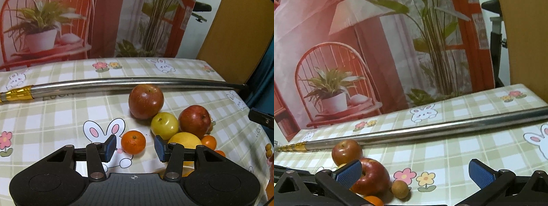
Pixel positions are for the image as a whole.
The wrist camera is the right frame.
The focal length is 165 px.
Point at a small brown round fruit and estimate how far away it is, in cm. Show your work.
Pixel: (399, 189)
Edge pixels: (391, 184), (409, 194)
Size in pixels = √((409 - 391)² + (194 - 184)²) = 21 px
True size ≈ 3.0 cm
Distance from the camera = focal length × true size / size in pixels = 165 × 3.0 / 21 = 23.6 cm
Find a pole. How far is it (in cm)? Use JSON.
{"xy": [445, 127], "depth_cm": 32.0}
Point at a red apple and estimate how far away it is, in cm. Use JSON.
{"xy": [373, 178], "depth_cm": 22.5}
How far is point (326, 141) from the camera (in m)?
0.41
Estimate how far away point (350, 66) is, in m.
0.62
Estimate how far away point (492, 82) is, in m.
0.63
